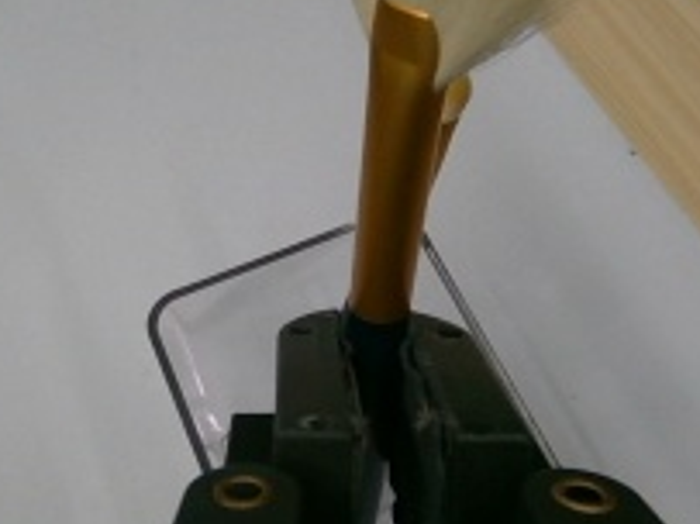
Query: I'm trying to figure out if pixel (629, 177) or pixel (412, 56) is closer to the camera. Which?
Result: pixel (412, 56)
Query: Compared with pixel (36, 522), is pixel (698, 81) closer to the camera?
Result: no
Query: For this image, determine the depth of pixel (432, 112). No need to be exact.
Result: about 0.08 m
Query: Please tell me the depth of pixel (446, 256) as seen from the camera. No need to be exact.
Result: about 0.28 m
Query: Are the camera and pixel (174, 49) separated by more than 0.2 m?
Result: yes
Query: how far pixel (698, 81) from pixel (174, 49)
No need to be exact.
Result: about 0.23 m
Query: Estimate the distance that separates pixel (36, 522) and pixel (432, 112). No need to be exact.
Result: about 0.20 m
